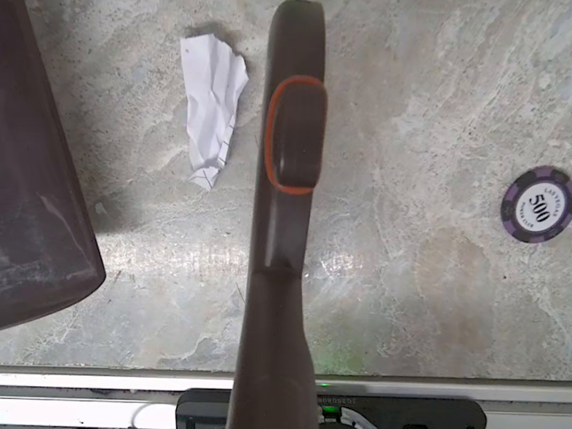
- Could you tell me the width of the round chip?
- 0.040 meters
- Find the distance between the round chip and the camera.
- 0.269 meters
